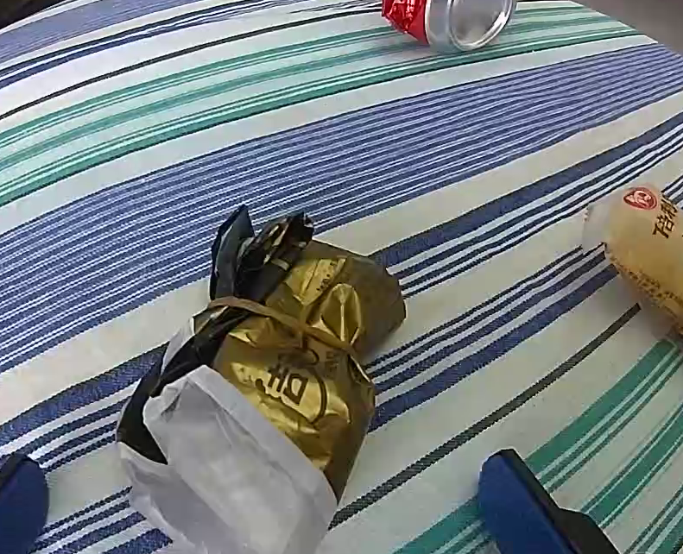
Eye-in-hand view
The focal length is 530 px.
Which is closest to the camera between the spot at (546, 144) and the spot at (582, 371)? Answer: the spot at (582, 371)
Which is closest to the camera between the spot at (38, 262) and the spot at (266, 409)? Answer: the spot at (266, 409)
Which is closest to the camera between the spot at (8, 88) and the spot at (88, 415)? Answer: the spot at (88, 415)
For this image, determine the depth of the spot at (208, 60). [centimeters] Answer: 22.2 cm
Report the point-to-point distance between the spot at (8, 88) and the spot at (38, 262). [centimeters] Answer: 12.2 cm
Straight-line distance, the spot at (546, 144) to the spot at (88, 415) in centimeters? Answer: 19.9 cm
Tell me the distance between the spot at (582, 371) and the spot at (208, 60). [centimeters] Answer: 19.7 cm
